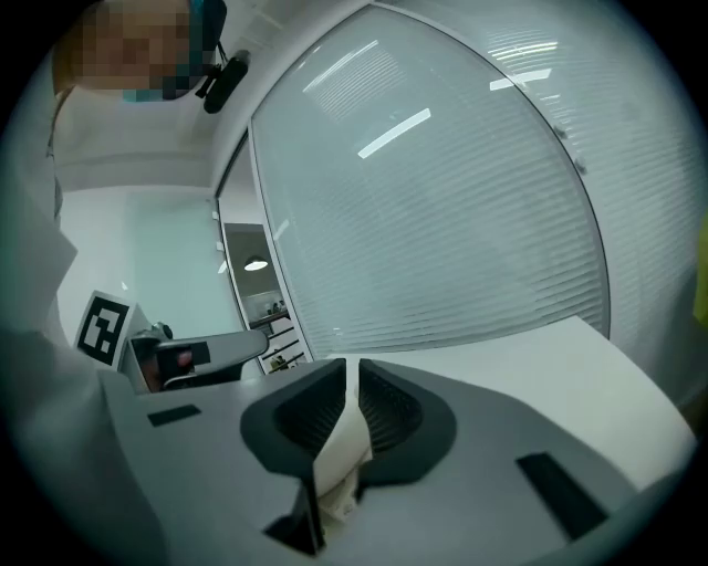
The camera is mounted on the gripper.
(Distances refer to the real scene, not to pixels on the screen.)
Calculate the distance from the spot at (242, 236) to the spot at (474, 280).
219.0 centimetres

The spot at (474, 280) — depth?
35.4 centimetres

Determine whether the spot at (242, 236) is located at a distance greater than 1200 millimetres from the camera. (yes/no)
yes

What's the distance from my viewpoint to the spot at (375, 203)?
46.0 centimetres

